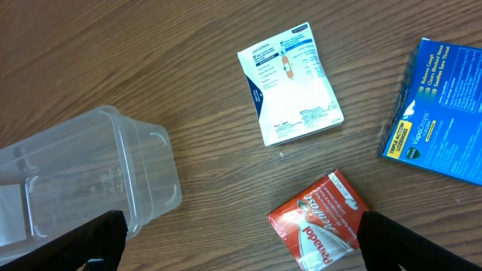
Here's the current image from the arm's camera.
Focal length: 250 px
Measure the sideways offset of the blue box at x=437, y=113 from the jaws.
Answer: 17.1 cm to the right
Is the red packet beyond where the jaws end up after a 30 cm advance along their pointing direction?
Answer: no
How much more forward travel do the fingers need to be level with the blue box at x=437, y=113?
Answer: 12.7 cm
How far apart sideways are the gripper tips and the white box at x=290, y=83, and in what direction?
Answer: 5.1 cm to the right
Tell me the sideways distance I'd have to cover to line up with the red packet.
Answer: 7.8 cm to the right
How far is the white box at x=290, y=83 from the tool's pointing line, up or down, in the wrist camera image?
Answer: 1.5 cm up
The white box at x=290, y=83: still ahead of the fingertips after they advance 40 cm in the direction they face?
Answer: no
